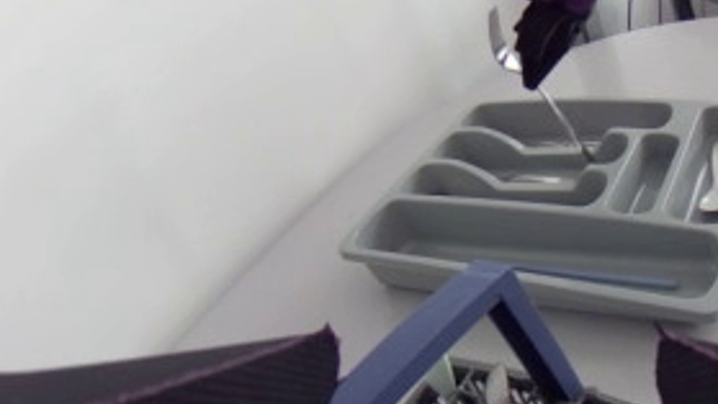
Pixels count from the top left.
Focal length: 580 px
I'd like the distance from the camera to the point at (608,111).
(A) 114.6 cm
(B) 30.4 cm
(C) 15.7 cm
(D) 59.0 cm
(D)
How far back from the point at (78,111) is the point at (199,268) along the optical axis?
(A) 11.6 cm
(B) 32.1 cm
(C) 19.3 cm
(A)
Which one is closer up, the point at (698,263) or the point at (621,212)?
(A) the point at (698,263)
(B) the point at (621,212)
(A)
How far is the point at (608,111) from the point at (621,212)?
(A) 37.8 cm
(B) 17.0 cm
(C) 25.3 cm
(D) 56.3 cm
(B)
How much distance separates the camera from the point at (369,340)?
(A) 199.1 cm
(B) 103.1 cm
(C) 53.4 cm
(C)
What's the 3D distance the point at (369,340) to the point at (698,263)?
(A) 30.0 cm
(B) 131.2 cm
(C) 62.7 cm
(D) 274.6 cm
(A)
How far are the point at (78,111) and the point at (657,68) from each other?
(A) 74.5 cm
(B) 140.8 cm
(A)
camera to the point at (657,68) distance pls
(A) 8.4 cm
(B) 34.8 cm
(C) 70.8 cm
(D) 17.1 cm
(C)
